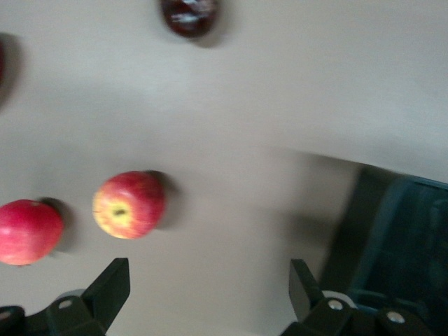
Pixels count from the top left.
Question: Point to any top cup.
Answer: This photo doesn't show any top cup.

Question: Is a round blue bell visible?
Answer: no

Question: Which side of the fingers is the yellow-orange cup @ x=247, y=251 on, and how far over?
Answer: No yellow-orange cup in view, so I can't say.

